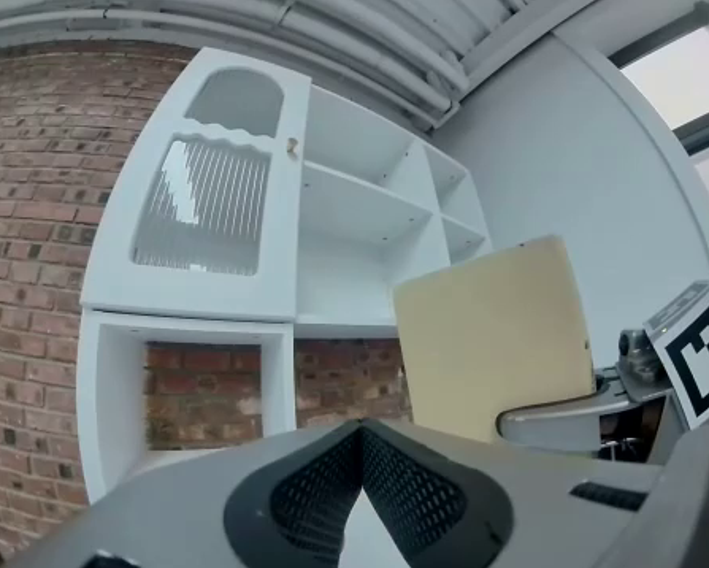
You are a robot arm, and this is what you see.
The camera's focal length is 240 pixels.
Q1. Say which is nearer to the lens: the surface at (397, 432) or the surface at (500, 364). Return JSON.
A1. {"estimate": "surface at (397, 432)"}

Q2. What distance is the surface at (468, 394) from the camera at in cm? Return JSON.
A2. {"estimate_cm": 18.0}

Q3. I want to know how far the surface at (406, 402) is from the camera. (in cm) Return JSON.
A3. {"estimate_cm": 79.6}

Q4. Is the surface at (440, 146) nearer to the camera than the surface at (517, 229), or the other way round? Return JSON.
A4. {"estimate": "surface at (517, 229)"}

